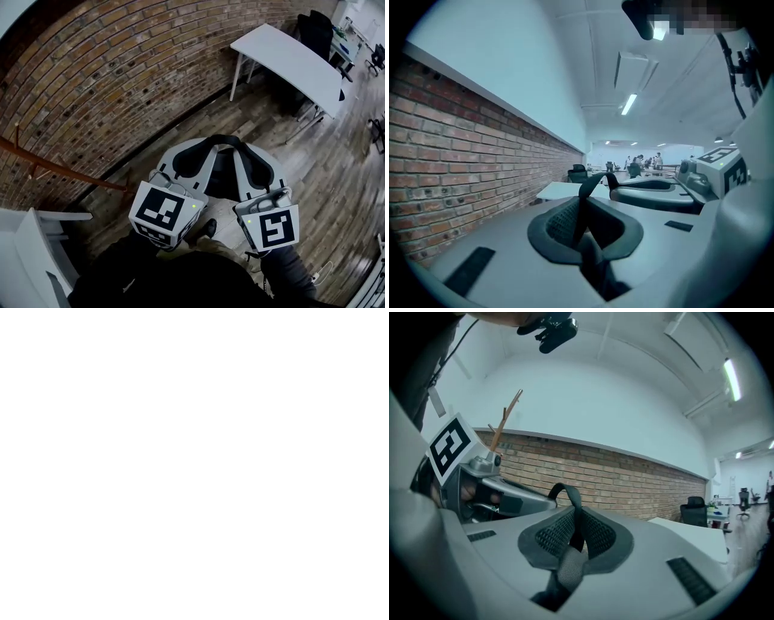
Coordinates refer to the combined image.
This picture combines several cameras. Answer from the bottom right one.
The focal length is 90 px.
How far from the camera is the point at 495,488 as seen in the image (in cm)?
7.5

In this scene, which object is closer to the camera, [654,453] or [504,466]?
[504,466]

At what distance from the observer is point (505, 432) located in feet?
2.290

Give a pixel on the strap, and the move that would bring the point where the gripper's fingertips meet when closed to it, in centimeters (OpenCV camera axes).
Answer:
[572, 498], offset (-0.2, -1.1, 0.2)

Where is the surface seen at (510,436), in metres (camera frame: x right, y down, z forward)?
(-0.682, -0.279, 0.760)

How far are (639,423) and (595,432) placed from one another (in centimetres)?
55.6

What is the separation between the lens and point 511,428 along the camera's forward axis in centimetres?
63.4

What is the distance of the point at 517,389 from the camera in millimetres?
699

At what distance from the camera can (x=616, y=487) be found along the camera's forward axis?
83.2 cm

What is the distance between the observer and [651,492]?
0.889m

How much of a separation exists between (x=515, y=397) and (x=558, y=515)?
84.8 centimetres

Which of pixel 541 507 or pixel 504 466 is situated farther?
pixel 504 466

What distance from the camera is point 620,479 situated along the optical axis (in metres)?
0.851

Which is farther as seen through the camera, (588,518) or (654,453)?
(654,453)

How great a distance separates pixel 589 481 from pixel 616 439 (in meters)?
0.449

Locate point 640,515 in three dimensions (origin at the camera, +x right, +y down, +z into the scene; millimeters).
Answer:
(671, 570, 823)

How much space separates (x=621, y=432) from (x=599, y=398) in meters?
0.421

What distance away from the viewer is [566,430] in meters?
0.699
